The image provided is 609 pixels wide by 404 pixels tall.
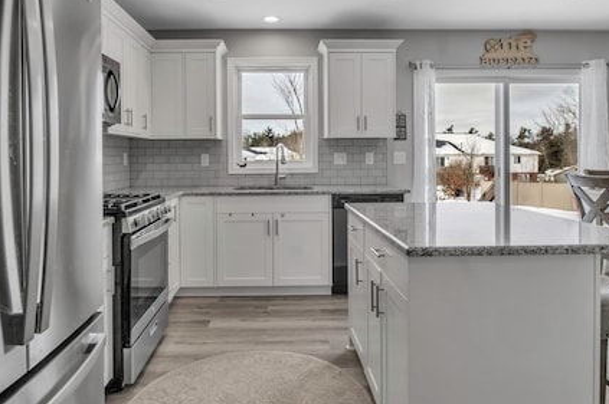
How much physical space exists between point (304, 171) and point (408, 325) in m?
3.08

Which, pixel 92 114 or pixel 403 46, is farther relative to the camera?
pixel 403 46

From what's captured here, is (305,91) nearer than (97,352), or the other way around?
(97,352)

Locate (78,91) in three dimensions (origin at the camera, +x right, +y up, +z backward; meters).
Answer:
(-0.59, 0.29, -1.08)

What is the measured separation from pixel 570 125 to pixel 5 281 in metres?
5.37

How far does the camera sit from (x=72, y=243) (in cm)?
107

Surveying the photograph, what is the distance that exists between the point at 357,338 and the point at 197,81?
2.74 meters

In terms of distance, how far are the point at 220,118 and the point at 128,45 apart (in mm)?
1120

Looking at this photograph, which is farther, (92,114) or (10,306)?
(92,114)

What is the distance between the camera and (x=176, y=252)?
3633 mm

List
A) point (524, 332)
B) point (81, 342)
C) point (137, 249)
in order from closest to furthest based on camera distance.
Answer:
1. point (81, 342)
2. point (524, 332)
3. point (137, 249)

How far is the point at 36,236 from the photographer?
824 millimetres

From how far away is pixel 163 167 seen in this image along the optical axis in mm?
4337

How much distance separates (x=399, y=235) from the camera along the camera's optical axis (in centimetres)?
160

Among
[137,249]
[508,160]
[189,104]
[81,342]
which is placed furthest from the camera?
[508,160]

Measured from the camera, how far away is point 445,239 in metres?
1.53

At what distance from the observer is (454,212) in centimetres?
225

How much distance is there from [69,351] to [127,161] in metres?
3.45

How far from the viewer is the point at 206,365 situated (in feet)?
8.29

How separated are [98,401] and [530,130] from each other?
4.80m

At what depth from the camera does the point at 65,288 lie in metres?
1.04

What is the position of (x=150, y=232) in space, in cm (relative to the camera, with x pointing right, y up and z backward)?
(-91, -17, -253)

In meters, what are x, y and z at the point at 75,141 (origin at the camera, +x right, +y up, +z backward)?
(-0.58, 0.15, -1.07)
